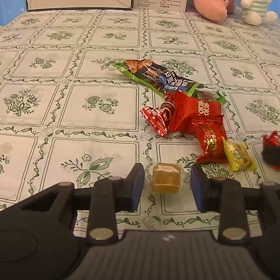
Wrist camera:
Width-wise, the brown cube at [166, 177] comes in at 2.1 cm.
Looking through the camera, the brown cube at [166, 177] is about 15.4 cm away.
